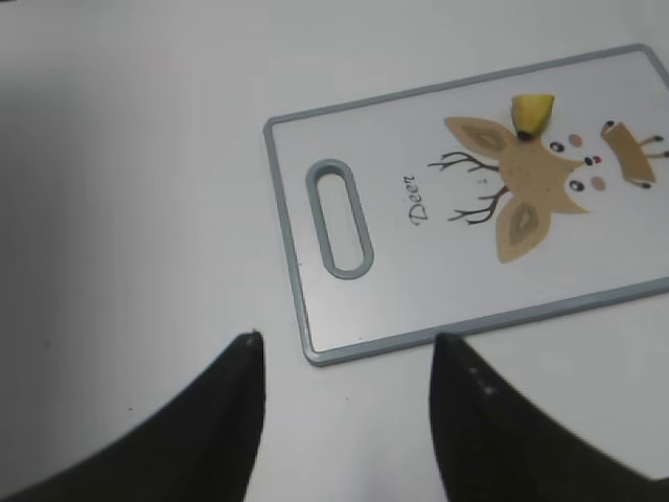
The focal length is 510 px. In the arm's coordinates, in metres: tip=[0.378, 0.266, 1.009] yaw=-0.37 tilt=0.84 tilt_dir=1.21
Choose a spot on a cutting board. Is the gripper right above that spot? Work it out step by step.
Cutting board: at (344, 282)
Spot straight below the gripper: (341, 457)
Offset right in the image ≈ 0.002 m
Offset up in the image ≈ 0.119 m
Image right, in the arm's axes = (cos(yaw), sin(yaw)) = (cos(-0.37), sin(-0.37)) = (0.932, -0.362)
Image up, in the arm's axes = (-sin(yaw), cos(yaw)) = (0.362, 0.932)
Move = offset right × image right + offset up × image up = 0.002 × (0.932, -0.362) + 0.119 × (0.362, 0.932) = (0.045, 0.110) m
New position = tip + move = (0.378, 0.266) + (0.045, 0.110) = (0.423, 0.376) m
Length of the move = √(0.045² + 0.110²) = 0.119 m
Lined up (within 0.02 m)? 0.119 ≥ 0.02, so no
